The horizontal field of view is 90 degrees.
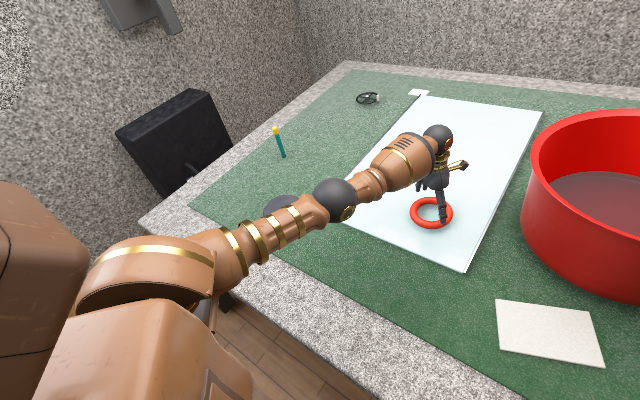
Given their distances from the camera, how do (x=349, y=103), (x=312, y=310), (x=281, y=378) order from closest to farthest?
(x=312, y=310), (x=281, y=378), (x=349, y=103)

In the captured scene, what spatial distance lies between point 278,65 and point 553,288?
2827 mm

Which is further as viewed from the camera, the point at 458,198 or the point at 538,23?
the point at 538,23

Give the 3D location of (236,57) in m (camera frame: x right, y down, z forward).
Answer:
(-0.683, -1.166, 2.644)

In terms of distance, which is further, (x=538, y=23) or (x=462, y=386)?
(x=538, y=23)

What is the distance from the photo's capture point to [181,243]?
472mm

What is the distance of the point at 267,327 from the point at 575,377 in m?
1.38

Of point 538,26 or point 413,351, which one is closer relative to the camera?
point 413,351

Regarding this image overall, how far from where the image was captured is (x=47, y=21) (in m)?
1.69

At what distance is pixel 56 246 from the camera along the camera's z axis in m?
0.19

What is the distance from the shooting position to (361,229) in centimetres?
107.3

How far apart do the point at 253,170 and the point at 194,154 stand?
1039 millimetres

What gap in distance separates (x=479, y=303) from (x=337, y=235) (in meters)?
0.46

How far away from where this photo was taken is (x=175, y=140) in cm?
213.6

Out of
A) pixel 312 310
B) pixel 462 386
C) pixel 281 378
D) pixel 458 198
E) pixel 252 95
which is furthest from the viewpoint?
pixel 252 95

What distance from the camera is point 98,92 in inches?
77.50

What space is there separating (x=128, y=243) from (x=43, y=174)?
6.463 ft

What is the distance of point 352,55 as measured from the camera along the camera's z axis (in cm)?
293.1

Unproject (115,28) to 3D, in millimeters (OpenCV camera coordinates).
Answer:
(-1225, -1027, 1935)

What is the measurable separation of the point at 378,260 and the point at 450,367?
335 mm

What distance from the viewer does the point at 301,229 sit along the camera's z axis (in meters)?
0.62

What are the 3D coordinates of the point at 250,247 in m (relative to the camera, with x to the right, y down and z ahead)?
(-0.122, 0.083, 0.567)

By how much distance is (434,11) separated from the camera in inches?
89.90
